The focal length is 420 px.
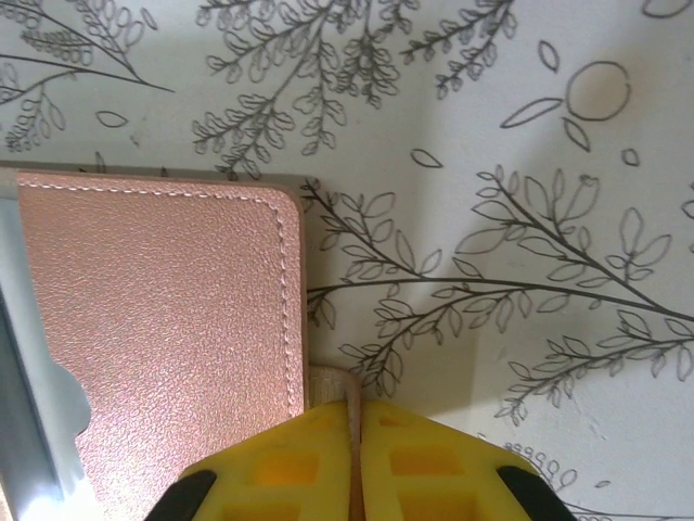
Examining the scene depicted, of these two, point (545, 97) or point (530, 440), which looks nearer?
point (545, 97)

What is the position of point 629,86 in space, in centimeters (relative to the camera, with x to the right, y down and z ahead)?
(4.3, -2.7, 6.4)

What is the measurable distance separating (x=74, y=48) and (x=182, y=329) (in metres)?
0.057

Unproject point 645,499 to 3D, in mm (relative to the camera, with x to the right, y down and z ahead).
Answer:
(62, 51, 88)

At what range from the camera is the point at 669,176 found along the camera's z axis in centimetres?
6.7

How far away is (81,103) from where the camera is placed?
0.082 meters

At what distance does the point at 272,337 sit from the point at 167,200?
3.3cm

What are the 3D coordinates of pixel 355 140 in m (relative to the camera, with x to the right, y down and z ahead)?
(0.001, -0.021, 0.075)

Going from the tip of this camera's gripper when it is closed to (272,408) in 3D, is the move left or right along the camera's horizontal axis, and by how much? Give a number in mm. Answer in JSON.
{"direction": "left", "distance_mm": 17}

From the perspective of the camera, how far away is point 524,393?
85 mm

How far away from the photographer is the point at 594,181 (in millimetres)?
69

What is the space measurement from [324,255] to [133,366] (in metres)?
0.049

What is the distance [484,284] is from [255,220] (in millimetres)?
44

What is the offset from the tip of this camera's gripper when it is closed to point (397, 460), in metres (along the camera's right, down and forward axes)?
(0.007, -0.002, -0.023)

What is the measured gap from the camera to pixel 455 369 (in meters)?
0.086

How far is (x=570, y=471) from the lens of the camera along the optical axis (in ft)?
0.294

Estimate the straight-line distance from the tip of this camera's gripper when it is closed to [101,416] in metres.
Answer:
0.060

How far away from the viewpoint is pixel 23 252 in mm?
89

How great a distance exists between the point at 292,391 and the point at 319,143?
1.94 inches

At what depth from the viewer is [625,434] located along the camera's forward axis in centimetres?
8.4

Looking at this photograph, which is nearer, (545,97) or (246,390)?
(545,97)

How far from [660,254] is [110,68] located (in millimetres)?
104

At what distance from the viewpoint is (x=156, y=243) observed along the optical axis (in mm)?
81
